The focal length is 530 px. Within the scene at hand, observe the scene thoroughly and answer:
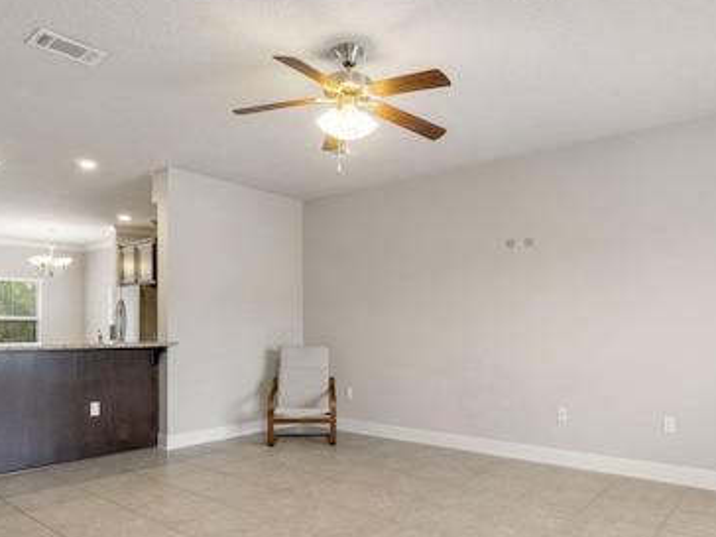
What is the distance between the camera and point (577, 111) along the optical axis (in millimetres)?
3906

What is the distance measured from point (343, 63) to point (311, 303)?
371 cm

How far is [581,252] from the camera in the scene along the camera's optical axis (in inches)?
176

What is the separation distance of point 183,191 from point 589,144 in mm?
3757

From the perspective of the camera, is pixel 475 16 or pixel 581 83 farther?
pixel 581 83

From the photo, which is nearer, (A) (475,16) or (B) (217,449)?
(A) (475,16)

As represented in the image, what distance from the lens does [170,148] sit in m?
4.75

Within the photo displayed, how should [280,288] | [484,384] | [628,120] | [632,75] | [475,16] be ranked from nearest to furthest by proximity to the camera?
[475,16] < [632,75] < [628,120] < [484,384] < [280,288]

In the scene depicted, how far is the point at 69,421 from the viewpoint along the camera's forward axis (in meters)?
4.59

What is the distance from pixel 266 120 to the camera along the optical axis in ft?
13.6

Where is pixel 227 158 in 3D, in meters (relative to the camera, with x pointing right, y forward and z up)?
(-1.19, 5.01, 0.97)

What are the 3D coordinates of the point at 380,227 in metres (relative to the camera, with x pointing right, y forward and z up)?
(0.25, 5.91, 0.42)

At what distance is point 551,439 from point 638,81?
2848mm

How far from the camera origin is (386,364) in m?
5.69

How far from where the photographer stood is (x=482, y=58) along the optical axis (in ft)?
10.4

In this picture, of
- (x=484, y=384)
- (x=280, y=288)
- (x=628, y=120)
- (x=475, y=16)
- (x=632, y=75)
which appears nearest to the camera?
(x=475, y=16)

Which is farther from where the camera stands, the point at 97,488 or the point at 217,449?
the point at 217,449

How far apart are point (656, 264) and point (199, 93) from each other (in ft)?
11.7

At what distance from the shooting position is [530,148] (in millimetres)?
4699

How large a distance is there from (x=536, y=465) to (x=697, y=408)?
1.33 m

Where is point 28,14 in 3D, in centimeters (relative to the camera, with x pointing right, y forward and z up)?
(-162, 279, 122)

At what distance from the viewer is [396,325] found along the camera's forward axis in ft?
18.6

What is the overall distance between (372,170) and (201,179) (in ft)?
5.74
